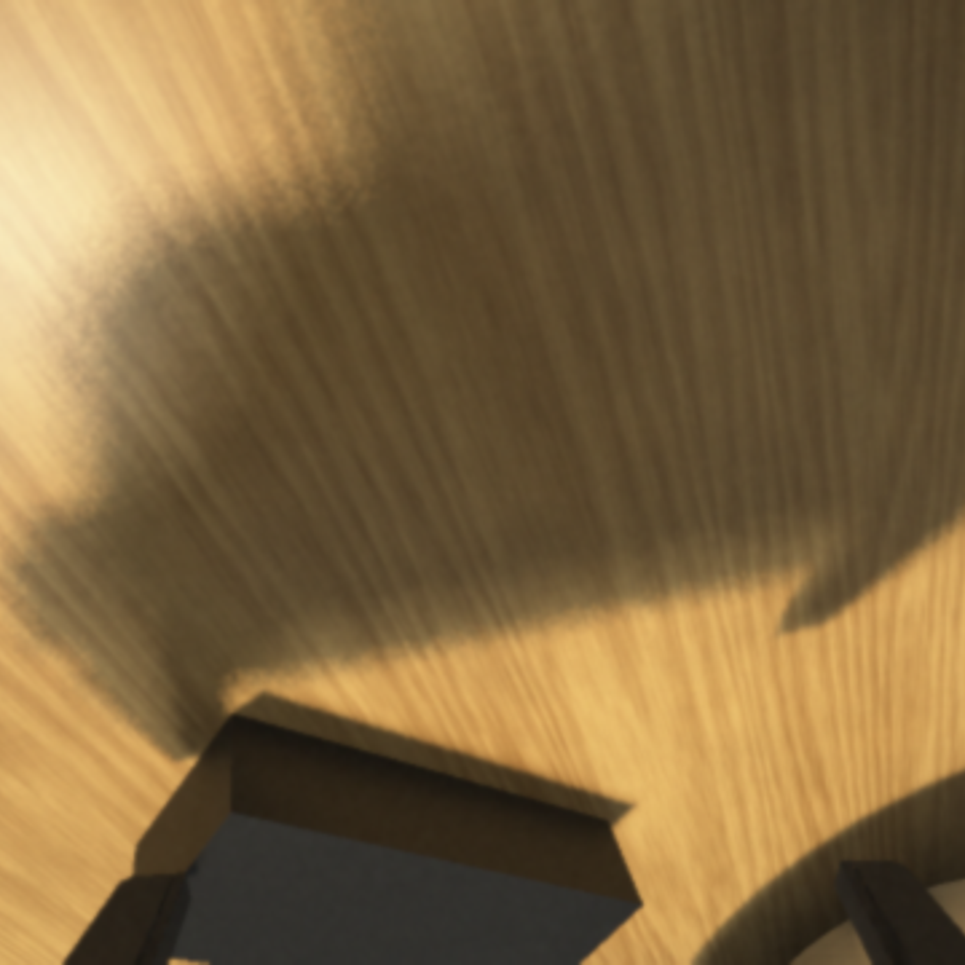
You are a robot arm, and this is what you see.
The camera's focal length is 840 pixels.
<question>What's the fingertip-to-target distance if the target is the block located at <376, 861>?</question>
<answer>21 mm</answer>
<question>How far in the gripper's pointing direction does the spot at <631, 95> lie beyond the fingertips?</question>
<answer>17 mm</answer>
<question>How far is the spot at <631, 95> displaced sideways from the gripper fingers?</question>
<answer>Right by 11 mm</answer>
